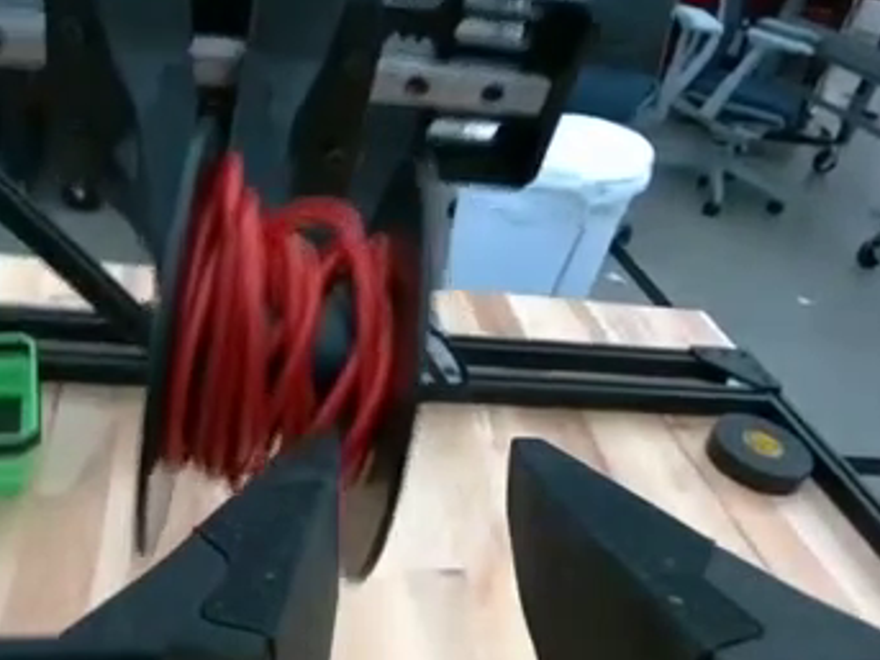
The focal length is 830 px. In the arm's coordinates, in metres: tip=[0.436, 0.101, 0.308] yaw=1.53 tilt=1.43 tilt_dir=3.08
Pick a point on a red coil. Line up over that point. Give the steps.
Red coil: pixel (270, 255)
Where the gripper would land: below the picture
Error right in the picture ≈ -0.026 m
Error up in the picture ≈ 0.039 m
Picture right, in the arm's axes = (cos(yaw), sin(yaw)) = (cos(1.53), sin(1.53)) = (0.041, 0.999)
Picture up, in the arm's axes = (-sin(yaw), cos(yaw)) = (-0.999, 0.041)
Move = error right × picture right + error up × picture up = -0.026 × (0.041, 0.999) + 0.039 × (-0.999, 0.041) = (-0.040, -0.024) m
New position = tip + move = (0.436, 0.101) + (-0.040, -0.024) = (0.396, 0.077) m
Length of the move = √((-0.040)² + (-0.024)²) = 0.047 m
Already lined up (within 0.02 m)? 0.047 ≥ 0.02, so no
